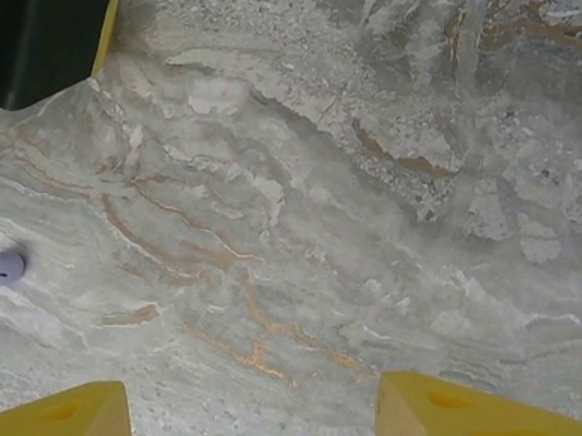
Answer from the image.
As far as I can tell, the surface at <122, 229> is 0.231 m from the camera.
The range from the camera to the surface at <198, 243> is 0.223 m.
From where the picture was taken, the surface at <479, 59> is about 0.203 m away.
From where the picture was taken, the surface at <125, 432> is about 0.092 m away.
From the lens, the surface at <309, 295> is about 0.211 m away.
The range from the camera to the surface at <203, 382> is 0.219 m.
Looking through the camera, the surface at <503, 77> is about 0.201 m away.
